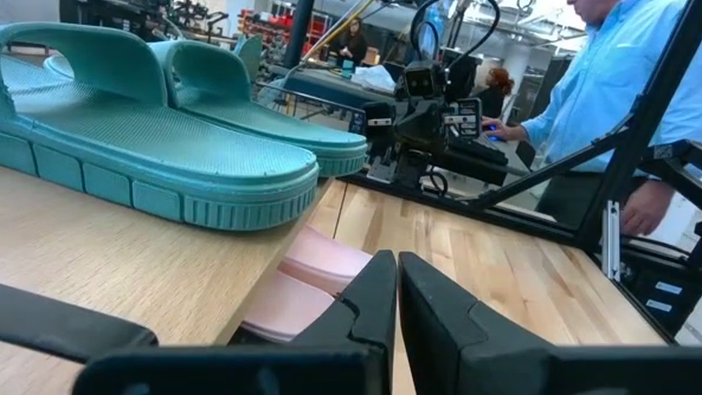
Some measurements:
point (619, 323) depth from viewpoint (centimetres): 48.5
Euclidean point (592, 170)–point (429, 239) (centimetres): 39.1
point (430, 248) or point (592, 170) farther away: point (592, 170)
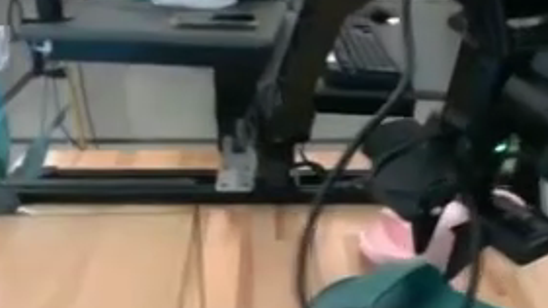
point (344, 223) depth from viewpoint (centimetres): 83.4
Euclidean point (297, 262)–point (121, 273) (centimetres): 31.3
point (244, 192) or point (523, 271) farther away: point (244, 192)
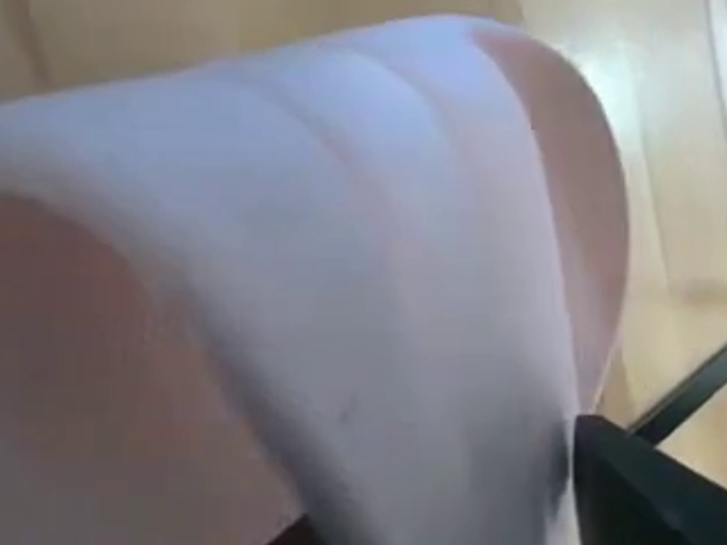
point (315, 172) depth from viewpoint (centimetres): 7.8
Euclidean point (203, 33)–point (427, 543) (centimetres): 10.4
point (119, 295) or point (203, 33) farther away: point (203, 33)
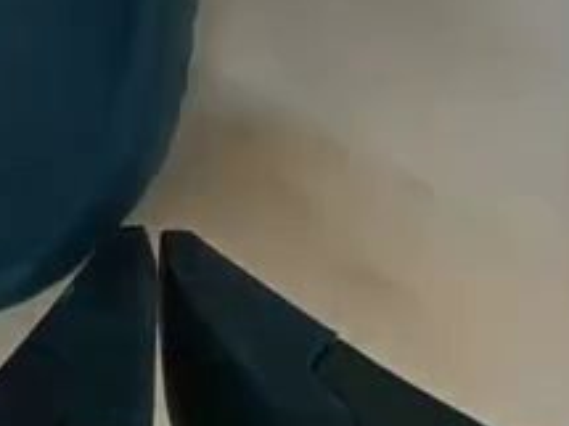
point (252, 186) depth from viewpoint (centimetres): 11.9
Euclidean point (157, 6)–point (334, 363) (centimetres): 5.8
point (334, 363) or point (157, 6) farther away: point (157, 6)
